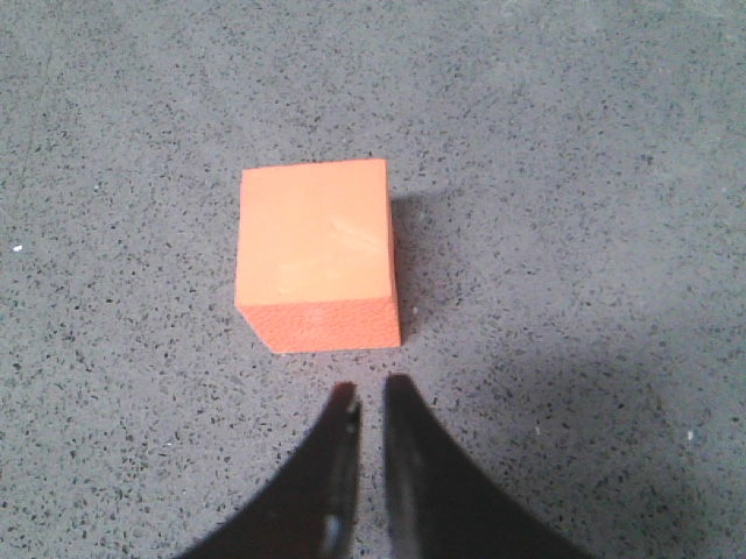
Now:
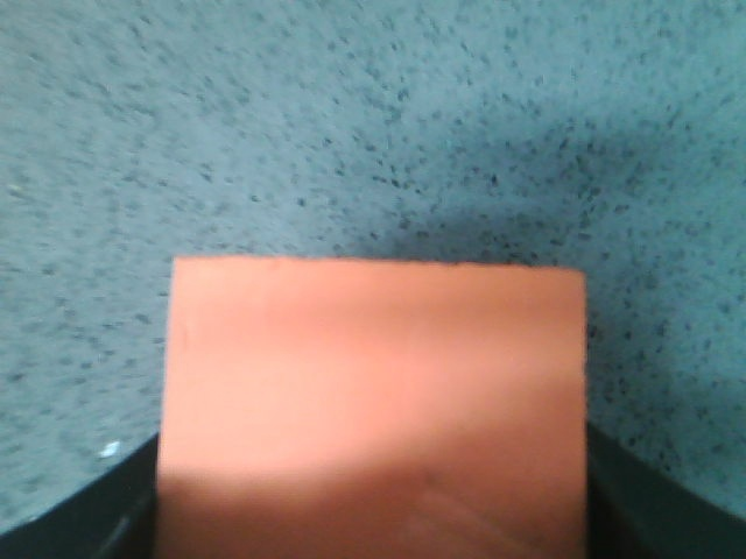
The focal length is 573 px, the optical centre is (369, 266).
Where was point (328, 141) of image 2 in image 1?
[275, 145]
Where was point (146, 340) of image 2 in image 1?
[171, 256]
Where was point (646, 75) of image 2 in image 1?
[450, 94]
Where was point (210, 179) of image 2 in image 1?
[208, 172]
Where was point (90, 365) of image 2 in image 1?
[139, 273]
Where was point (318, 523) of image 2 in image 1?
moved
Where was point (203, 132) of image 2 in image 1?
[203, 149]
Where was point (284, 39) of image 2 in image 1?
[248, 99]
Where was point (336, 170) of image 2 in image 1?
[280, 159]
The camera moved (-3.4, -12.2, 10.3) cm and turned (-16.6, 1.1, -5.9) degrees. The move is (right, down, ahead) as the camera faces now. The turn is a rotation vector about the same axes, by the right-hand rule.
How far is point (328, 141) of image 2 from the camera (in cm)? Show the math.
In image 1: (275, 145)
Lens distortion: small
With the camera's turn undone = (275, 145) rotated by (16.6, -1.1, 5.9) degrees = (276, -57)
Shift in y = -57 - 141 = -198 px
Pixels from centre = -57 - 266 = -323 px
Depth = (focal length * move down - pixels from centre * move ahead) / shift = (573 * (-12.2) - (-323) * 10.3) / (-198) = (-6990.6 - (-3326.9)) / (-198) = -3663.7 / (-198) = 18.5 cm
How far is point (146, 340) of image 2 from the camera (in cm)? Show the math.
In image 1: (171, 256)
Lens distortion: small
With the camera's turn undone = (171, 256) rotated by (16.6, -1.1, 5.9) degrees = (158, 61)
Shift in y = 61 - 340 = -279 px
Pixels from centre = 61 - 266 = -205 px
Depth = (focal length * move down - pixels from centre * move ahead) / shift = (573 * (-12.2) - (-205) * 10.3) / (-279) = (-6990.6 - (-2111.5)) / (-279) = -4879.1 / (-279) = 17.5 cm
